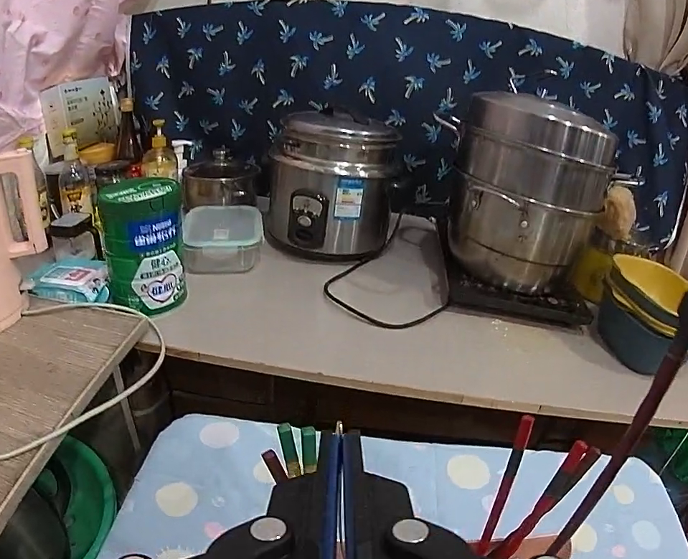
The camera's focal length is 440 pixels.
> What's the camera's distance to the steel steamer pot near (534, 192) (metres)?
0.642 m, roughly.
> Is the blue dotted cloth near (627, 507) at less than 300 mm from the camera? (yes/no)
No.
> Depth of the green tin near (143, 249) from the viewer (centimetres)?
The green tin near (143, 249) sits about 57.2 cm away.
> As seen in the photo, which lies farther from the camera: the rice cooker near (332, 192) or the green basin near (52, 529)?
Farther: the rice cooker
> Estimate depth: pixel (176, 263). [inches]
Around 24.7 in.
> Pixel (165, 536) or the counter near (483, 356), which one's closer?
Pixel (165, 536), by the look of it.
